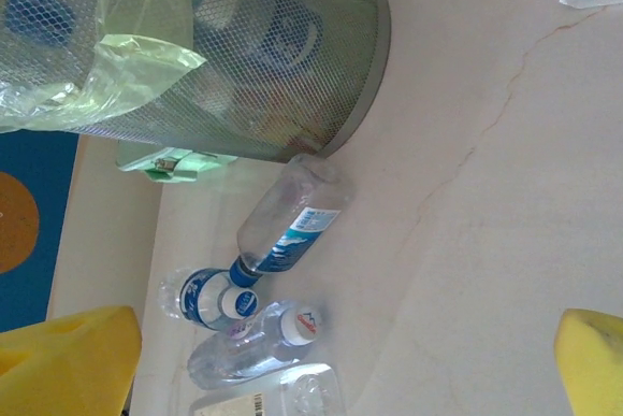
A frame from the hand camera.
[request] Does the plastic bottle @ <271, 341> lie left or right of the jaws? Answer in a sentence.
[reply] The plastic bottle @ <271, 341> lies to the gripper's left.
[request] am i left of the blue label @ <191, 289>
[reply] no
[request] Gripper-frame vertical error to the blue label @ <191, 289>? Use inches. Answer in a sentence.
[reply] The up/down offset of the blue label @ <191, 289> from the tool axis, in the gripper's frame, is 9.2 inches down.
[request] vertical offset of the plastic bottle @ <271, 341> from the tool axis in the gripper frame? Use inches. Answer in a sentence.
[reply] The gripper's vertical error to the plastic bottle @ <271, 341>, expressed in its own frame, is 8.2 inches down.
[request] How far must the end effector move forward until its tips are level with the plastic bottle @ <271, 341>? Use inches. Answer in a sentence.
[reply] The plastic bottle @ <271, 341> lies ahead of the gripper tips, along the gripper axis, by 7.3 inches.
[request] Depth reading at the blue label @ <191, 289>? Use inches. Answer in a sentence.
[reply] Relative to the camera, the blue label @ <191, 289> sits at a depth of 17.4 inches.
